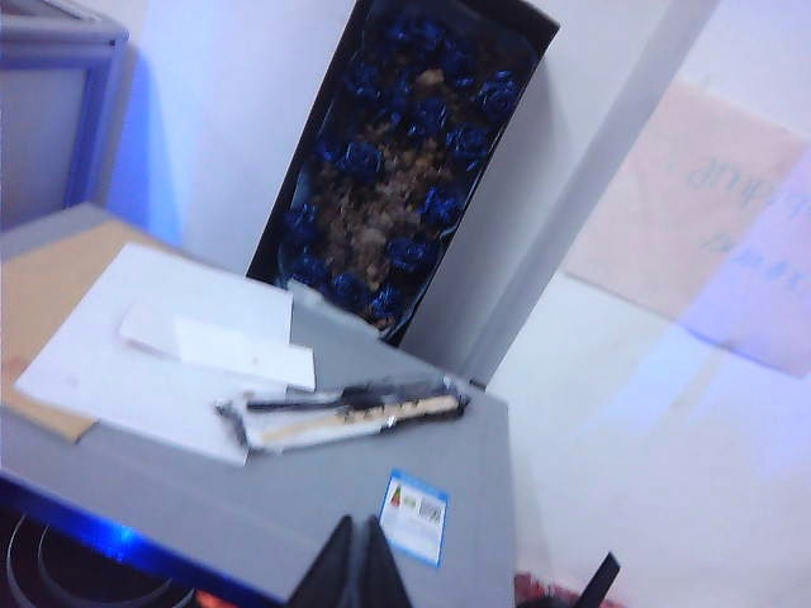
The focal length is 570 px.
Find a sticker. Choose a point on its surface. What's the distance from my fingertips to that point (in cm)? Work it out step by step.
Where the fingertips would meet: pixel (358, 526), depth ≈ 9.6 cm
Sticker: pixel (415, 512), depth ≈ 38.9 cm
Ahead = object depth − fingertip depth = 38.9 − 9.6 = 29.3 cm
Right of the fingertips ≈ 1.0 cm
Down from the fingertips ≈ 10.5 cm
Distance = √(ahead² + right² + down²) = √(29.3² + 1.0² + 10.5²) = 31.1 cm
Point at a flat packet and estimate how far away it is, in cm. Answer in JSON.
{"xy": [342, 409], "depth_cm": 43.1}
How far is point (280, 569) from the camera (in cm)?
31.3
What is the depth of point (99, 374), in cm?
36.8
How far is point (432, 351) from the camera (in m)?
0.888
